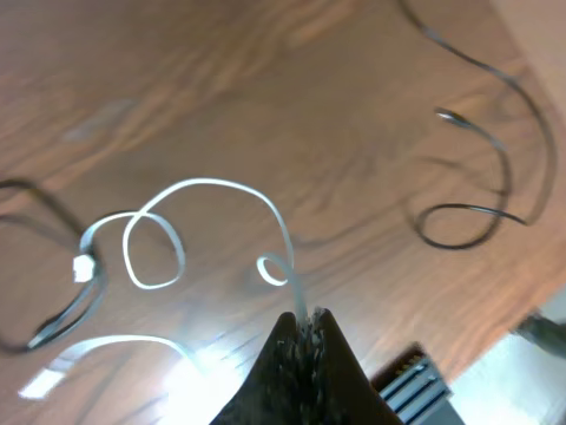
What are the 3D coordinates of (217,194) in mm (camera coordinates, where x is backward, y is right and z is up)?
(-435, -73, 21)

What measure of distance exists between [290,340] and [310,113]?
402 millimetres

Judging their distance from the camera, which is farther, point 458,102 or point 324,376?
point 458,102

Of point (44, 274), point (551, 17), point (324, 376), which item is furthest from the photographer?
point (551, 17)

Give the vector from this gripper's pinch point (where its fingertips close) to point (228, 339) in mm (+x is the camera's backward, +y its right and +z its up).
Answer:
(-337, -64, -108)

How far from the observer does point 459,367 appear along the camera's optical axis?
0.469 m

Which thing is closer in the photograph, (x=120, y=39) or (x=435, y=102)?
(x=120, y=39)

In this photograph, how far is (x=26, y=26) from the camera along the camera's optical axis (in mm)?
414

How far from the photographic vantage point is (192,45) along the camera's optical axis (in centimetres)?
43.7

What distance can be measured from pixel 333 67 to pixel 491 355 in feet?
4.477

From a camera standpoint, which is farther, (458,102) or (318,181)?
(458,102)

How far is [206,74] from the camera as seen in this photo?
1.437ft

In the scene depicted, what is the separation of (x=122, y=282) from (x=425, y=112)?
0.410 meters

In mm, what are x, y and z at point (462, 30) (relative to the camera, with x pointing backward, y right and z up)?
(-486, 235, 238)

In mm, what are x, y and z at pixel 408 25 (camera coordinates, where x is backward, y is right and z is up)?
(-476, 160, 237)

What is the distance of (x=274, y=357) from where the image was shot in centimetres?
7.3

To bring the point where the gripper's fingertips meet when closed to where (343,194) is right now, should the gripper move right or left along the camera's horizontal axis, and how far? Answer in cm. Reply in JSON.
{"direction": "right", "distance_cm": 7.0}

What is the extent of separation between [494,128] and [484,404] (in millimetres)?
1289

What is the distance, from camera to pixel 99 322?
1.356 ft

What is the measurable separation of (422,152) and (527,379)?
4.558 ft

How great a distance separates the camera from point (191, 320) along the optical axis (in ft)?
1.400

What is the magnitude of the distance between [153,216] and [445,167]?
35.6 centimetres

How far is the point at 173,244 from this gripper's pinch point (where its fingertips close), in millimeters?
354

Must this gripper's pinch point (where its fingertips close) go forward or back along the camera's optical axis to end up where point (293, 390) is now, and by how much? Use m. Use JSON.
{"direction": "back", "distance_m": 0.033}

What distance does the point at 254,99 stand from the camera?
445 mm

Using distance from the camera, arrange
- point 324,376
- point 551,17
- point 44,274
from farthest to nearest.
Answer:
point 551,17, point 44,274, point 324,376

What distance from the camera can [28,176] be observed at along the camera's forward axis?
1.340 ft
